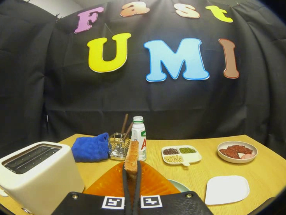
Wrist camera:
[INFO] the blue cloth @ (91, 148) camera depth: 17.9 in
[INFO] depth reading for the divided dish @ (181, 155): 19.2 in
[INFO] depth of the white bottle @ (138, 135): 17.5 in
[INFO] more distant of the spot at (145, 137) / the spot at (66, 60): the spot at (66, 60)
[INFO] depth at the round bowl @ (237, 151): 16.8 in
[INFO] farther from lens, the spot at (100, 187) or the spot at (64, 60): the spot at (64, 60)
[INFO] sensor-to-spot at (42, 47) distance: 27.6 in
